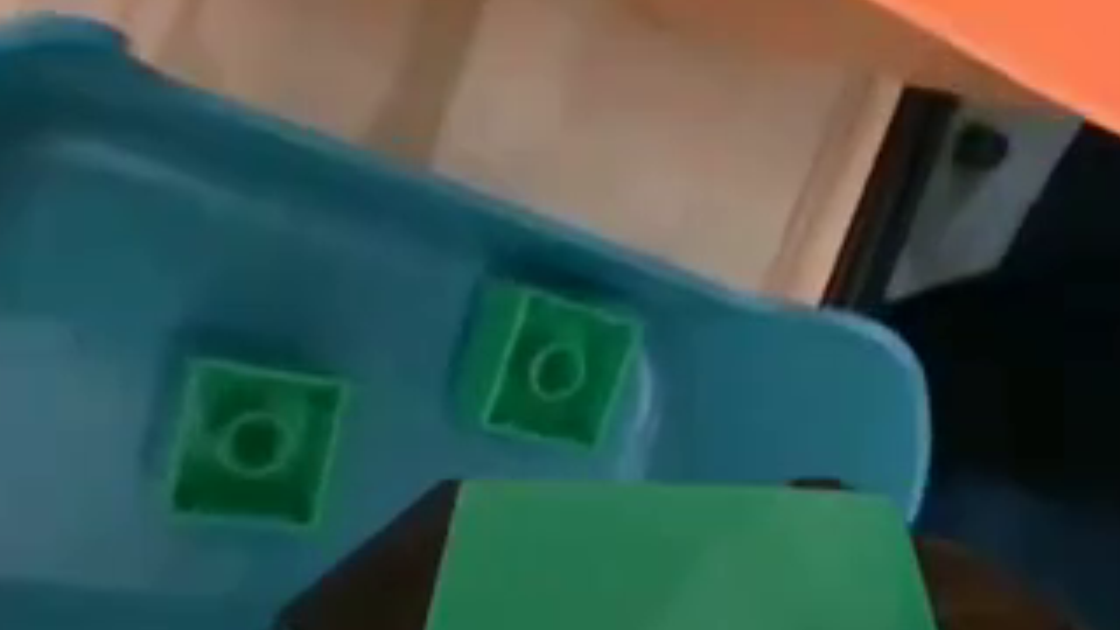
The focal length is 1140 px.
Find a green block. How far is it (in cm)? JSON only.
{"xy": [260, 418], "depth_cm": 23.9}
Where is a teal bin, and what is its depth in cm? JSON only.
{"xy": [148, 330], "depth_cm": 23.9}
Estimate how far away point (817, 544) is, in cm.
7.8
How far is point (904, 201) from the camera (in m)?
0.34
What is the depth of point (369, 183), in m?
0.24
